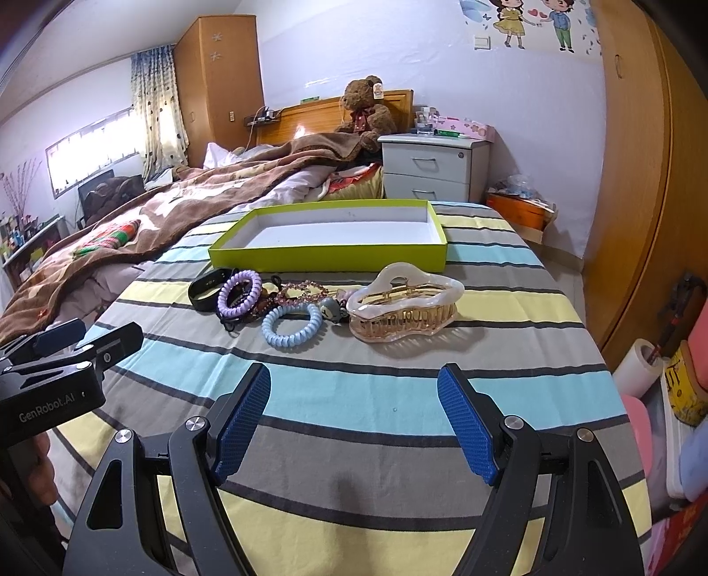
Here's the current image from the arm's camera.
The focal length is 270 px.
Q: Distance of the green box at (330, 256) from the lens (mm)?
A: 282
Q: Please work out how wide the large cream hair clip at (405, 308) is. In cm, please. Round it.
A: 6
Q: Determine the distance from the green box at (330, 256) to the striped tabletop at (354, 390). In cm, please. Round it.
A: 15
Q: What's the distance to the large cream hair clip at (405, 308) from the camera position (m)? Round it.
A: 0.19
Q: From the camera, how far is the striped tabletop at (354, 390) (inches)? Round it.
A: 7
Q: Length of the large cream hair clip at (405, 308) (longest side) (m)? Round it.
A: 0.09
